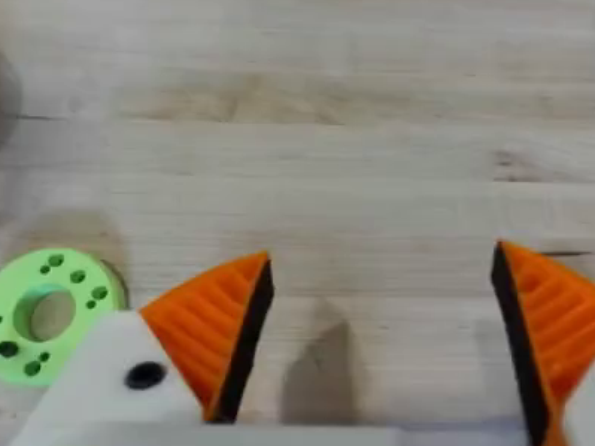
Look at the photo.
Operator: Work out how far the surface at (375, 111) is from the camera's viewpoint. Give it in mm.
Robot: Around 434 millimetres
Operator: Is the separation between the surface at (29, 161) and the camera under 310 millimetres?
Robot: No
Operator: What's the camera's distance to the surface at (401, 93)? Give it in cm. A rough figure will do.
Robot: Around 44 centimetres
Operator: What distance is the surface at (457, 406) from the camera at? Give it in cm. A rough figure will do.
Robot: Around 35 centimetres
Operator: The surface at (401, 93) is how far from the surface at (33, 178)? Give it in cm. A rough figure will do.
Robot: Around 29 centimetres
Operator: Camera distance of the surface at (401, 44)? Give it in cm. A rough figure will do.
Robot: Around 46 centimetres
